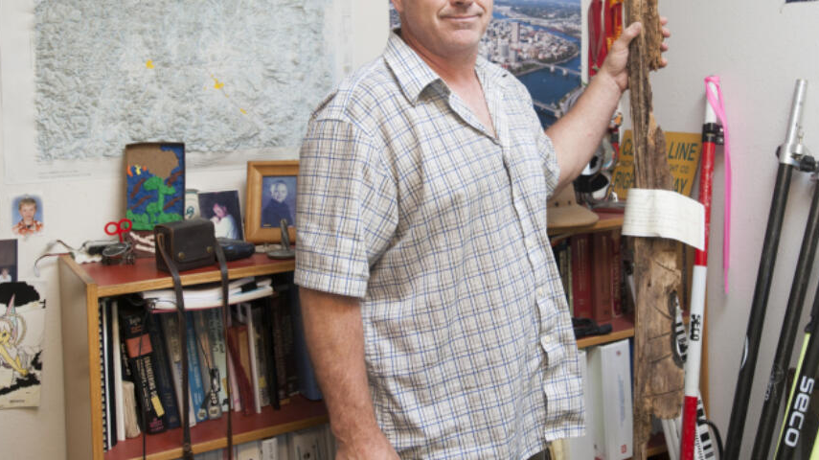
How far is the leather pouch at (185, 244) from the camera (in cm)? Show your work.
Edges: (155, 244), (217, 244)
Actual span ≈ 12.0 cm
Span in the image = 217 - 155 = 62 px
Focal length ≈ 760 px
Distance = focal length × actual span / span in the image = 760 × 12.0 / 62 = 147.1 cm
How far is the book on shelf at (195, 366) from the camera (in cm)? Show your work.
Edges: (191, 311), (200, 421)
Actual span ≈ 22.7 cm
Span in the image = √((200 - 191)² + (421 - 311)²) = 110 px
Distance = focal length × actual span / span in the image = 760 × 22.7 / 110 = 156.8 cm
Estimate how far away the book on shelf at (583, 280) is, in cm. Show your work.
Edges: (581, 234), (583, 317)
Actual span ≈ 21.7 cm
Span in the image = √((583 - 581)² + (317 - 234)²) = 83 px
Distance = focal length × actual span / span in the image = 760 × 21.7 / 83 = 198.7 cm
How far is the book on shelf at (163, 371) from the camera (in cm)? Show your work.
Edges: (152, 314), (174, 427)
Actual span ≈ 23.1 cm
Span in the image = √((174 - 152)² + (427 - 314)²) = 115 px
Distance = focal length × actual span / span in the image = 760 × 23.1 / 115 = 152.7 cm
